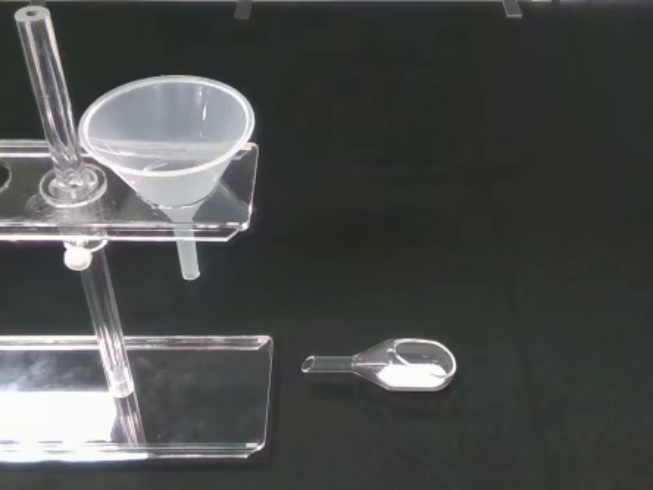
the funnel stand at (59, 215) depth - 48.4 cm
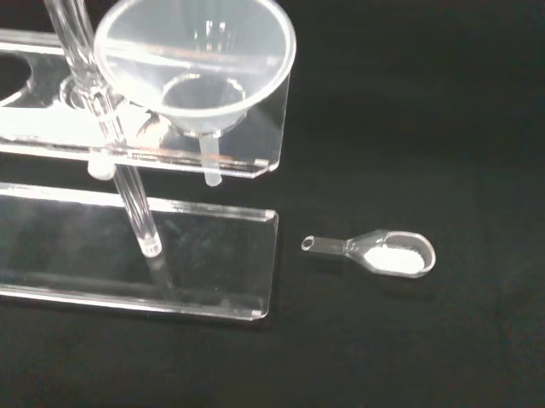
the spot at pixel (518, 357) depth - 39.2 cm
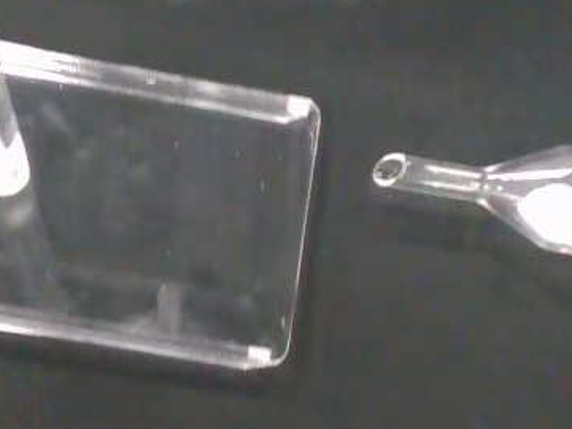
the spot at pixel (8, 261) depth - 30.9 cm
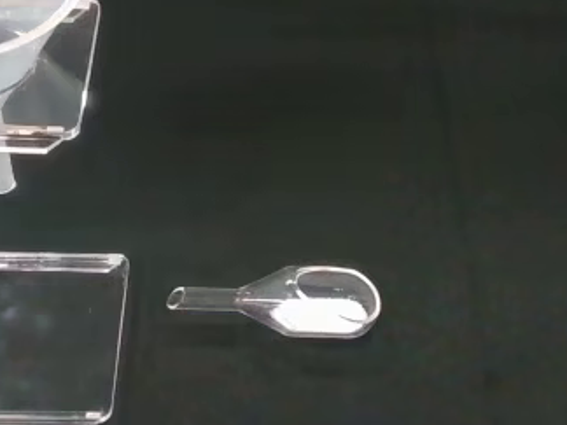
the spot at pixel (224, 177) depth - 60.6 cm
